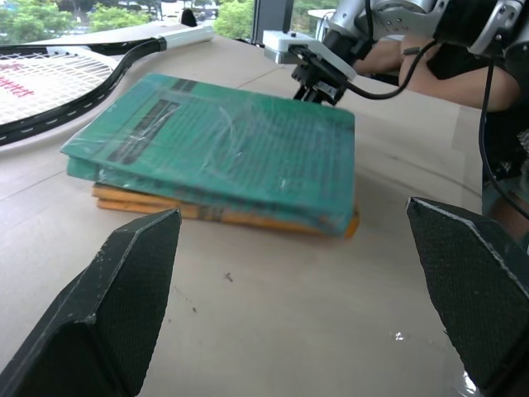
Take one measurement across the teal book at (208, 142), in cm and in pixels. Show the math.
True span: about 23.9 cm
Opposite edges: (96, 118), (353, 175)
Apparent span = sqrt((353 - 96)^2 + (175 - 118)^2) = 263 px
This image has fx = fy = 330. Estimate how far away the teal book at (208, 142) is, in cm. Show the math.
Distance = focal length * true span / apparent span = 330 * 23.9 / 263 = 30.0 cm
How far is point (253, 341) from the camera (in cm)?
19.8
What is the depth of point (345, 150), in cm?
30.6
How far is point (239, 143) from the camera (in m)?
0.297
